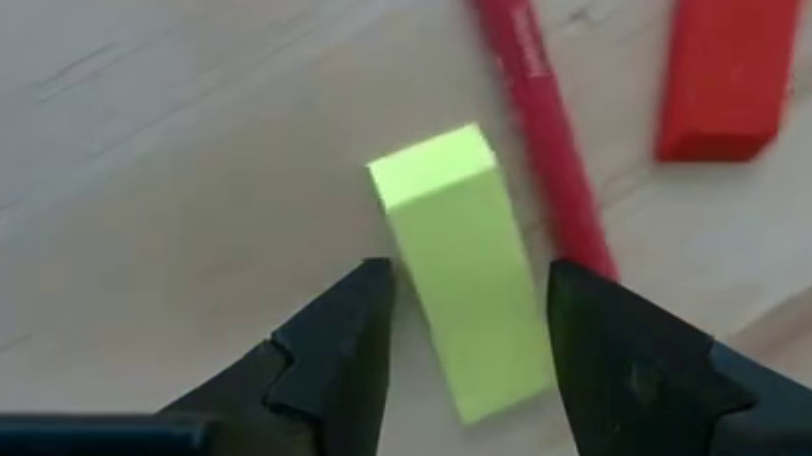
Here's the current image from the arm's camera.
To move the view from the red eraser seen at (736,8) over to the yellow-green eraser seen at (457,258), should the frame pan left or right? Answer in JSON.
=> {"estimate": "left"}
If things can only be pushed leftward in the camera's view, which of the yellow-green eraser seen at (457,258) or the red eraser seen at (736,8) should be pushed to widen the gap between them? Answer in JSON.
=> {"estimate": "the yellow-green eraser"}
